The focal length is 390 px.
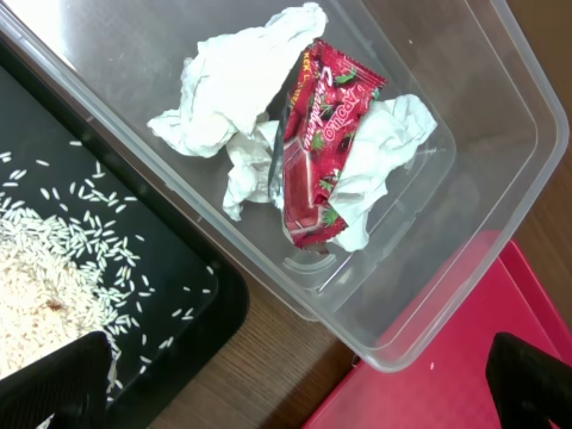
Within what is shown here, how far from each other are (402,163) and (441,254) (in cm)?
7.9

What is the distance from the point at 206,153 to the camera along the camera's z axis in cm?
22.1

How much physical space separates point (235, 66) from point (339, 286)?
0.169 meters

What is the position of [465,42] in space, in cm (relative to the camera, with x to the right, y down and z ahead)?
(10.9, -10.5, 22.9)

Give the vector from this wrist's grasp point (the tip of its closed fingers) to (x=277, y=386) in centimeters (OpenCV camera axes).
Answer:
(-1.0, 9.2, 18.8)

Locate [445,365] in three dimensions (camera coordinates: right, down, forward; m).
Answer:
(0.142, 0.134, 0.336)

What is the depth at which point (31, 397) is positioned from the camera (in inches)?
2.74

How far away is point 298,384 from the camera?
11.37 inches

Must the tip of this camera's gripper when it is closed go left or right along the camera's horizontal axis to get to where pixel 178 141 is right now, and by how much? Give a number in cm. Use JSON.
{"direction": "left", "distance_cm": 6.3}

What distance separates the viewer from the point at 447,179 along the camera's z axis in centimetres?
30.7

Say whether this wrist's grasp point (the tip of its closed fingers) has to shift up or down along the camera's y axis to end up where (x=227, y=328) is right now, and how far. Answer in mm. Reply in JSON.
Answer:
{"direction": "down", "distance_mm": 43}

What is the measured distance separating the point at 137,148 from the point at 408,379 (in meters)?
0.280

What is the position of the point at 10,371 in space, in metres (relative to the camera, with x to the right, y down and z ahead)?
(-0.153, 0.087, 0.219)

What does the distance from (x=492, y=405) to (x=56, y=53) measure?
45.2 centimetres

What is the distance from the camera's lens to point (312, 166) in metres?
0.232

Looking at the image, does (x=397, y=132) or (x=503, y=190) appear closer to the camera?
(x=503, y=190)

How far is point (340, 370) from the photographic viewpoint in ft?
0.986

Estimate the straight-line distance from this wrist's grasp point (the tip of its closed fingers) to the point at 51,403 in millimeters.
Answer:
52

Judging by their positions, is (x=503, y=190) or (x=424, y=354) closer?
(x=503, y=190)

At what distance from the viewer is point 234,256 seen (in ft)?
0.861

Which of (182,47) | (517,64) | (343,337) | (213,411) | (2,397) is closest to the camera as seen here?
(2,397)

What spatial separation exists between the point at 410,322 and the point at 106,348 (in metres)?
0.152

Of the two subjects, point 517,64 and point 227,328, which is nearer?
point 517,64

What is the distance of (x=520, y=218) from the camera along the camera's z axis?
8.29 inches

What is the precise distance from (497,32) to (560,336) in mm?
324

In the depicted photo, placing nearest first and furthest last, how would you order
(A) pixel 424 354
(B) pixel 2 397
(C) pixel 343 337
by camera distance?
(B) pixel 2 397, (C) pixel 343 337, (A) pixel 424 354

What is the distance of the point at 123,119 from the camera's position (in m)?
0.234
